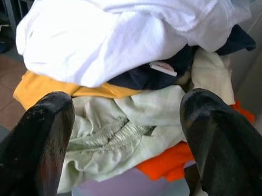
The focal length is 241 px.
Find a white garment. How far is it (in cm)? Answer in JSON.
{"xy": [117, 19], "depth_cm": 23.5}
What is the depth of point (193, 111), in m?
0.090
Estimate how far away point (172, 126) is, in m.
0.285
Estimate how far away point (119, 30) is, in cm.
23.5
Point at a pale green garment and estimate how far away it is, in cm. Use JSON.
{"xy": [117, 137], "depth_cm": 29.1}
